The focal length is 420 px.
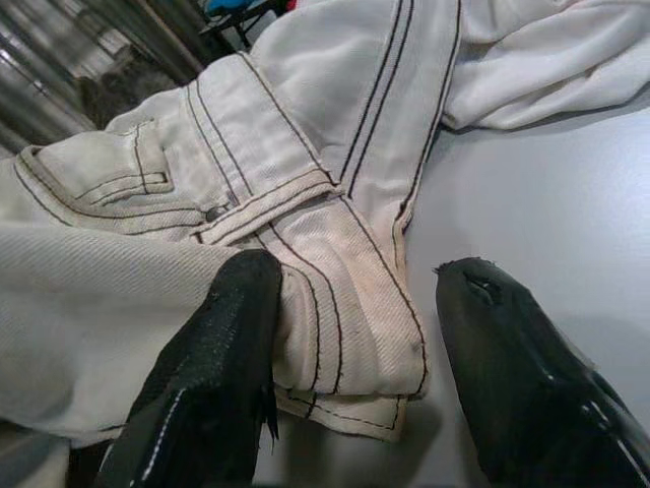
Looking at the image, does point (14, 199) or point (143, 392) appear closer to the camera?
point (143, 392)

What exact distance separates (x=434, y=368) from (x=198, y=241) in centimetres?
8.1

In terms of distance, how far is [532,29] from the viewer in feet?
0.530

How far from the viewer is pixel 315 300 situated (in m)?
0.098

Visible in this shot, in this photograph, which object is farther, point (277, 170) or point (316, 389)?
point (277, 170)

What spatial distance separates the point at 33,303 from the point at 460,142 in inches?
6.39

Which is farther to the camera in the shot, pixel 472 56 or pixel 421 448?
pixel 472 56

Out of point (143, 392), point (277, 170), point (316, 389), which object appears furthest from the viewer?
point (277, 170)

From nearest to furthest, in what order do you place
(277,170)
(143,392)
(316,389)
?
1. (143,392)
2. (316,389)
3. (277,170)

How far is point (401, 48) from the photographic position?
165 mm

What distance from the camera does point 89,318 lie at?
104mm

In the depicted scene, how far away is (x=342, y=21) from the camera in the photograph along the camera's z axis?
0.161m

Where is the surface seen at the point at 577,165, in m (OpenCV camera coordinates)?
(0.083, -0.027, 0.138)

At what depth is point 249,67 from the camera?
16.2cm

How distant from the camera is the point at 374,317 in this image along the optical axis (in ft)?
0.336

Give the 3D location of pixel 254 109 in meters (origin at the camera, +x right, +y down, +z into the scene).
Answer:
(-0.027, -0.049, 0.149)

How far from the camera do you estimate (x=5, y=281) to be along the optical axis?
9.8cm

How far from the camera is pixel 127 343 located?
0.108 m

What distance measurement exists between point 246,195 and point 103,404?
0.073 meters

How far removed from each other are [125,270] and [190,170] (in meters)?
0.068

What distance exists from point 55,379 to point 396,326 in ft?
0.300

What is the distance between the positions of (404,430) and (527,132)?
0.120 metres

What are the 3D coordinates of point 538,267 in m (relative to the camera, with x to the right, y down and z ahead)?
(0.062, 0.007, 0.121)
